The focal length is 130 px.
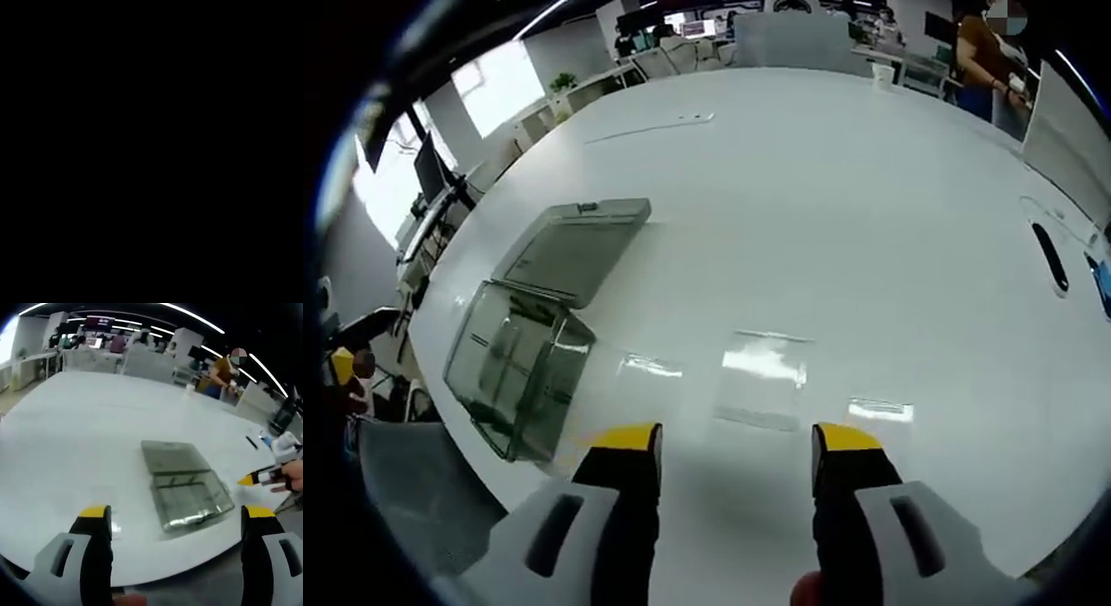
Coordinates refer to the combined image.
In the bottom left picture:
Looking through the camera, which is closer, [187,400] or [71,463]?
[71,463]

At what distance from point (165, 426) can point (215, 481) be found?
28.7 centimetres

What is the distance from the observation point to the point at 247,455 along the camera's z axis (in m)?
0.52

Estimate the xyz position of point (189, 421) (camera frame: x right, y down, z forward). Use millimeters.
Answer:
(177, -157, 601)

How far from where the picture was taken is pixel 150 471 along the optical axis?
28.0 cm

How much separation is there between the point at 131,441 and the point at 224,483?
0.997 feet

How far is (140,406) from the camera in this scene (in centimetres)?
57.7

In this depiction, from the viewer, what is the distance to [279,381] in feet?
8.58

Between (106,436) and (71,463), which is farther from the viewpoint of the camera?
(106,436)

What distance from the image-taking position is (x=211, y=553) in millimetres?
197

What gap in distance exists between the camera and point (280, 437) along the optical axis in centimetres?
21.3

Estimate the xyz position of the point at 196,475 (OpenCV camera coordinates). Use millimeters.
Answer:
(109, 52, 313)

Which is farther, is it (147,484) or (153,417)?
(153,417)

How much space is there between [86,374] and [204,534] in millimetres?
1133

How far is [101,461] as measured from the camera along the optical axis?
1.015 ft

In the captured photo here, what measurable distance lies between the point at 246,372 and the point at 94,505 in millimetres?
5977

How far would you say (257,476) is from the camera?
26.7 cm
